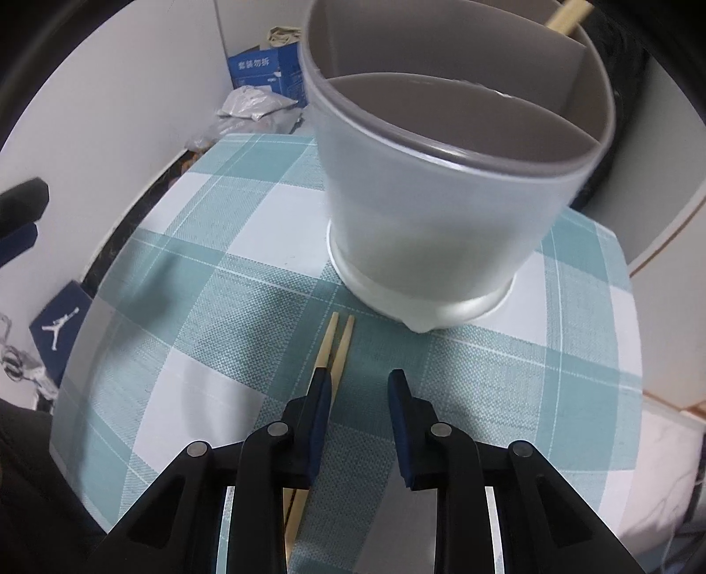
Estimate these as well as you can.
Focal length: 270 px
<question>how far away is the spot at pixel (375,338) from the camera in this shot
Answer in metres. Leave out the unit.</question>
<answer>0.142</answer>
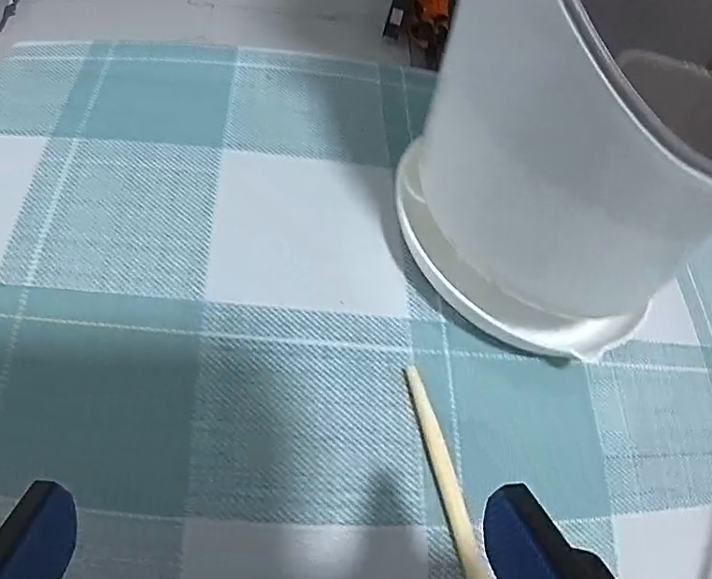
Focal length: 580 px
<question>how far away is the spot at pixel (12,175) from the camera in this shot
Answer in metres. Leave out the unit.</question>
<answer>0.196</answer>
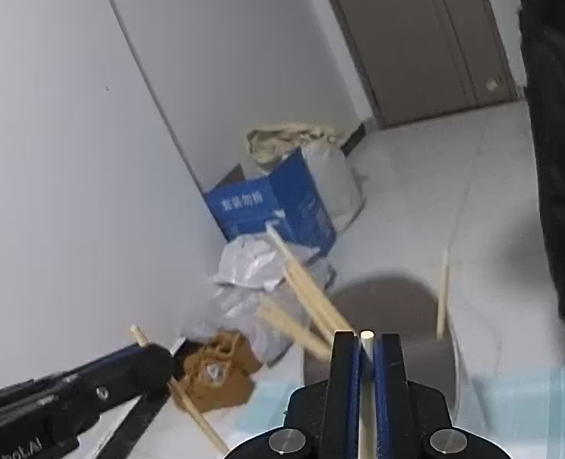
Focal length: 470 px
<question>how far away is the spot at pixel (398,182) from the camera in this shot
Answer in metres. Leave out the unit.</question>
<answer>1.972</answer>
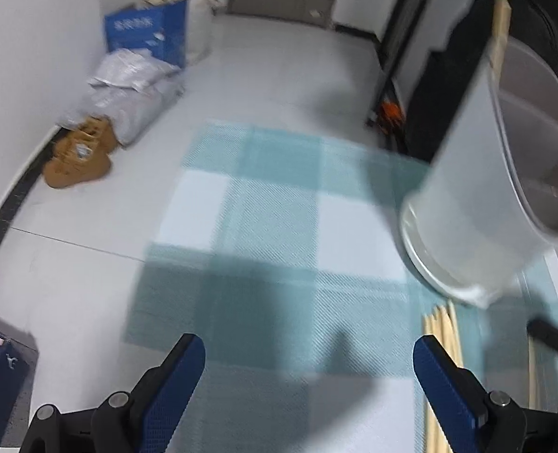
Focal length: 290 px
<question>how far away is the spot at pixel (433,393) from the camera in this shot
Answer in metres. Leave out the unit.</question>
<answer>0.077</answer>
